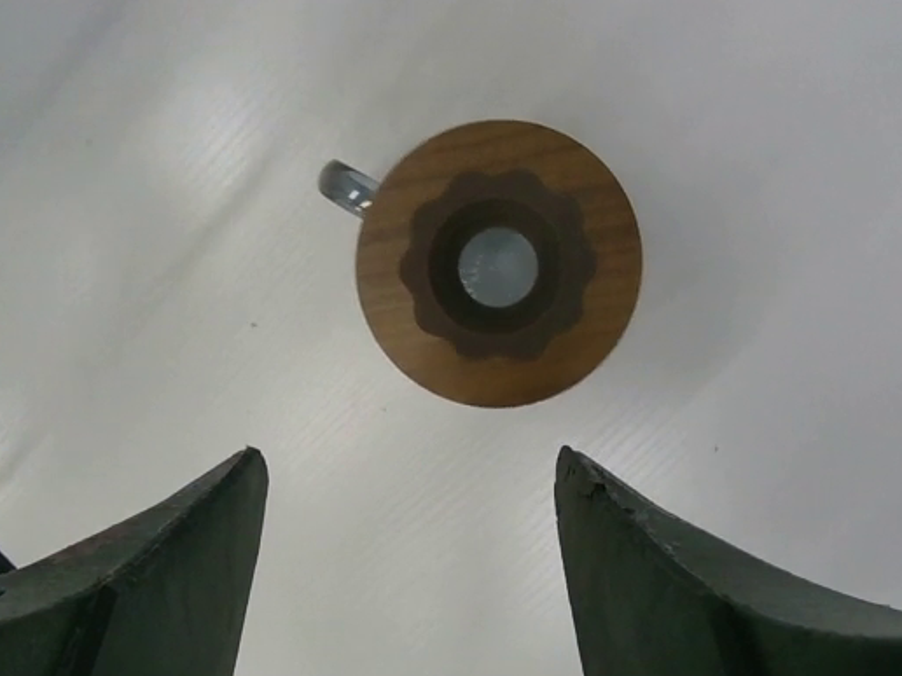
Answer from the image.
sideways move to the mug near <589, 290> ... Right 6.0cm.
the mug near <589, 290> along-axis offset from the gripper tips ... 9.3cm.
